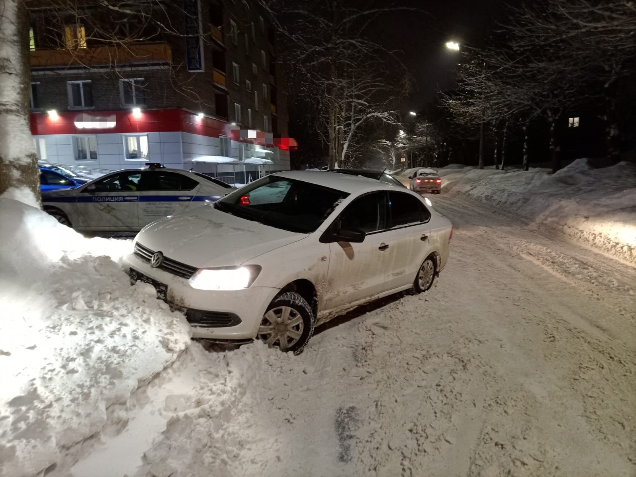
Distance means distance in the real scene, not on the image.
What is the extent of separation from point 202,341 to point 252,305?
653 mm

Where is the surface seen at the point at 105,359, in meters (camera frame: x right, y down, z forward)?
(-1.54, 0.87, 3.07)

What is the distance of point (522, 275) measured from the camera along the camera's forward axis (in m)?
7.32

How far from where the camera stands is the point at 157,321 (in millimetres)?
3633

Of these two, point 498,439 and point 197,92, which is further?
point 197,92

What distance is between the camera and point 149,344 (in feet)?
11.1

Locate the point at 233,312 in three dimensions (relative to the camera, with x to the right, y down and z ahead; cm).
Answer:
(-74, 65, 374)

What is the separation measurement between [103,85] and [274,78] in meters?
23.6

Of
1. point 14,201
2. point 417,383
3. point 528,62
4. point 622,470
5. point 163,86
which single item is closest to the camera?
point 622,470

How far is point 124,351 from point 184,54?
23.9 metres

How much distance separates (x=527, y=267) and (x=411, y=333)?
4098mm

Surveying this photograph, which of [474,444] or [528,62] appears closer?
[474,444]

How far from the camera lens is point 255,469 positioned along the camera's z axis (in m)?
2.78

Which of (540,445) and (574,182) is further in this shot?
(574,182)

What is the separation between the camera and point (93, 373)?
291 centimetres

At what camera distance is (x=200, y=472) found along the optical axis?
2648 millimetres

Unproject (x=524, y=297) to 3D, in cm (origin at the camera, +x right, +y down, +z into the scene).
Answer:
(300, 85, 615)

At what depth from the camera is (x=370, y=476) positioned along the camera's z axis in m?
2.80

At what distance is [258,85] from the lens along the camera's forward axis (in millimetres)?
37938

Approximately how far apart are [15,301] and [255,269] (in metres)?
1.91

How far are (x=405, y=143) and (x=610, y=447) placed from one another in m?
55.2

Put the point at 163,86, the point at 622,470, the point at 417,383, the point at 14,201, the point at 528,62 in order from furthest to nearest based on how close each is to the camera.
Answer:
1. the point at 163,86
2. the point at 528,62
3. the point at 14,201
4. the point at 417,383
5. the point at 622,470

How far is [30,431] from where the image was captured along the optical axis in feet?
7.82
